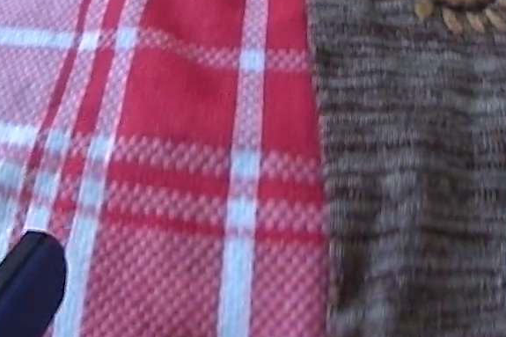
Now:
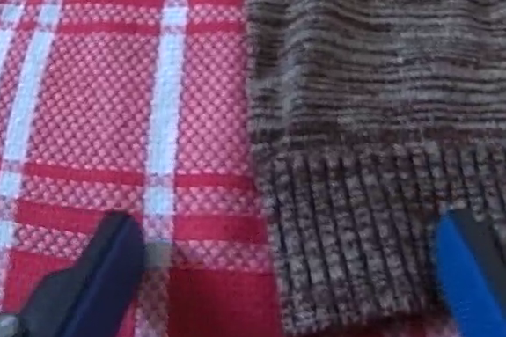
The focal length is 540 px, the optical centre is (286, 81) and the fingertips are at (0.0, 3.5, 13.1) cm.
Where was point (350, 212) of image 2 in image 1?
out of view
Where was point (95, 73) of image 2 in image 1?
[149, 283]
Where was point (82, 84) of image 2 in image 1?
[135, 294]
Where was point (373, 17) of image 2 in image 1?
[471, 222]
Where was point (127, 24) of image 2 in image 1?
[185, 220]
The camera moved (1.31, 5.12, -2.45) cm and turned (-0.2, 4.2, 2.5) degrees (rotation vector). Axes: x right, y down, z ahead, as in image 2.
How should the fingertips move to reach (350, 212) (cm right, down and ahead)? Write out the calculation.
Same point in image 1: out of view, so can't triangulate
Depth by eye ≈ 11.6 cm
Right of the camera = (x - centre x) * depth / focal length = (350 - 286) * 11.6 / 540 = 1.4 cm
Down from the camera = (y - centre y) * depth / focal length = (212 - 81) * 11.6 / 540 = 2.8 cm
From the fingertips = (right, down, depth) - fingertips = (1.4, 2.8, 11.6) - (0.0, 3.5, 13.1) = (1.4, -0.7, -1.5) cm
Between the fingers? yes
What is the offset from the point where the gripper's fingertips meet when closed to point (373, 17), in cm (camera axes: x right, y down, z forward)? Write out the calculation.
Same point in image 1: (471, 222)
Lens distortion: significant, but it mostly cancels in the depth
With the camera's turn undone = (471, 222) rotated by (0.2, -4.2, -2.5) degrees = (433, 210)
Shift in y = 210 - 17 = 193 px
Pixels from centre = 210 - 81 = 129 px
Depth = (focal length * move down - pixels from centre * move ahead) / shift = (540 * 5.12 - 129 * (-2.45)) / 193 = (2764.8 - (-316.05)) / 193 = 3080.85 / 193 = 16.0 cm
Right of the camera = (x - centre x) * depth / focal length = (373 - 286) * 16.0 / 540 = 2.6 cm
Down from the camera = (y - centre y) * depth / focal length = (17 - 81) * 16.0 / 540 = -1.9 cm
From the fingertips = (right, down, depth) - fingertips = (2.6, -1.9, 16.0) - (0.0, 3.5, 13.1) = (2.6, -5.4, 2.9) cm
Between the fingers? no
